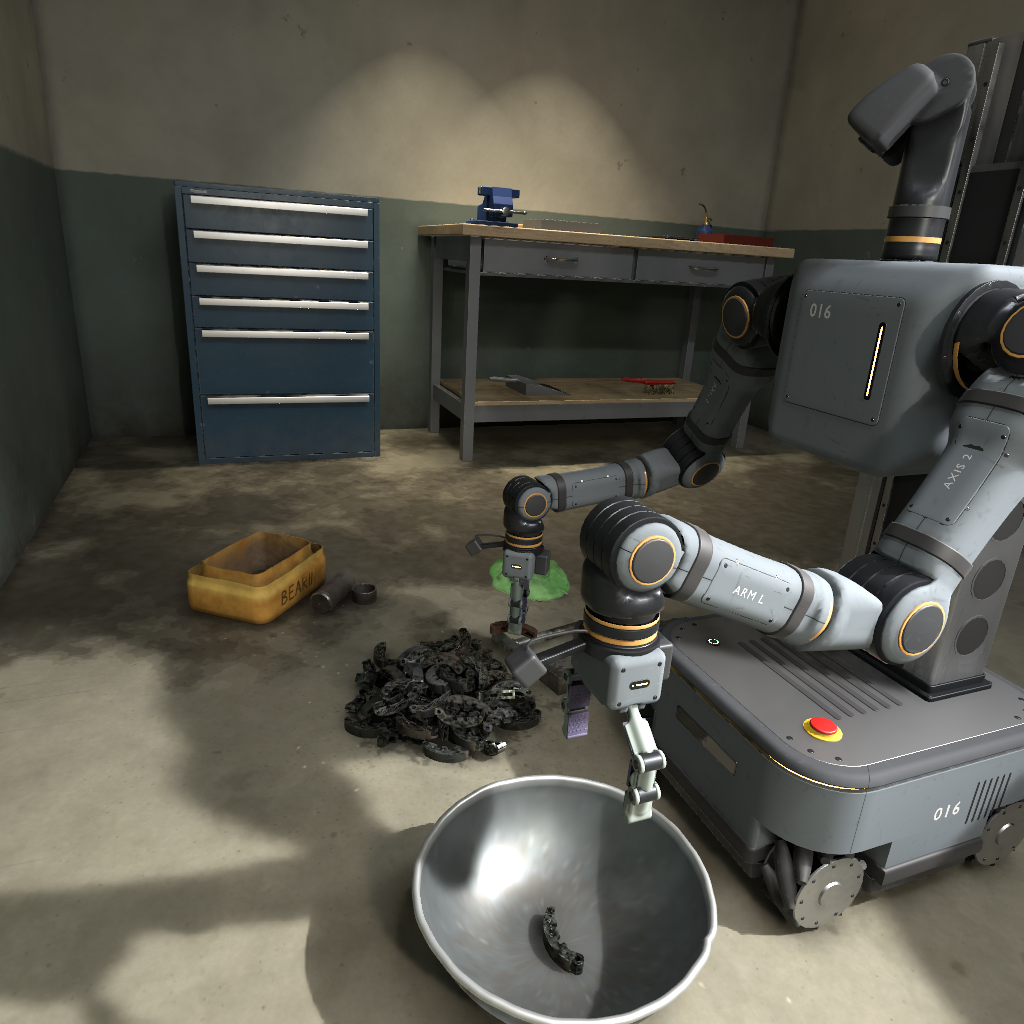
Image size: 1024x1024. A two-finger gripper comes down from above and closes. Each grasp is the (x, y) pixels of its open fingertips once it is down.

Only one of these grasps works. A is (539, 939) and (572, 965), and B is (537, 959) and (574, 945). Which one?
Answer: B

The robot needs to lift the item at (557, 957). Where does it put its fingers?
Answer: [[543, 964], [565, 934]]

